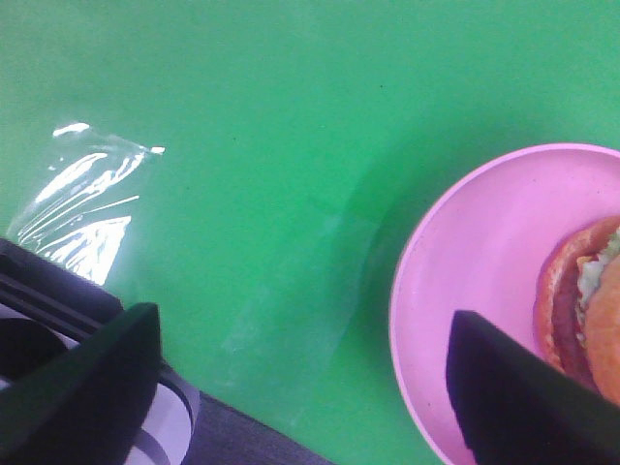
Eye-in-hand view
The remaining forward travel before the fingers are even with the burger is 11.9cm.
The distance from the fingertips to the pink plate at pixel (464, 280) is 18.3cm.
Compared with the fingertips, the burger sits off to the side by 14.5cm right.
